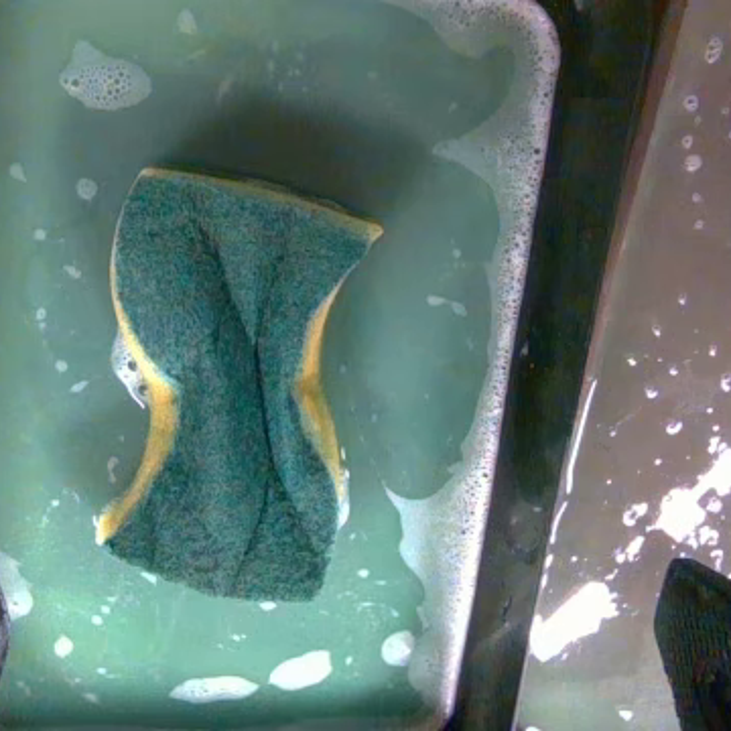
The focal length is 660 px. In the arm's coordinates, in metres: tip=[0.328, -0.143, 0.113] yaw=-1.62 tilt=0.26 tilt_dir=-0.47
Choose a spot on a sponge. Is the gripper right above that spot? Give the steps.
Sponge: at (230, 386)
Going straight down, the gripper lands at: (296, 410)
Offset right in the image ≈ -0.019 m
Offset up in the image ≈ 0.007 m
Image right, in the arm's axes = (cos(yaw), sin(yaw)) = (cos(-1.62), sin(-1.62)) = (-0.049, -0.999)
Image up, in the arm's axes = (-sin(yaw), cos(yaw)) = (0.999, -0.049)
Move = offset right * image right + offset up * image up = -0.019 * (-0.049, -0.999) + 0.007 * (0.999, -0.049) = (0.008, 0.019) m
Goal = tip + move = (0.328, -0.143) + (0.008, 0.019) = (0.336, -0.124) m
Length of the move = sqrt(0.008^2 + 0.019^2) = 0.021 m
Lined up (within 0.02 m)? 0.021 >= 0.02, so no
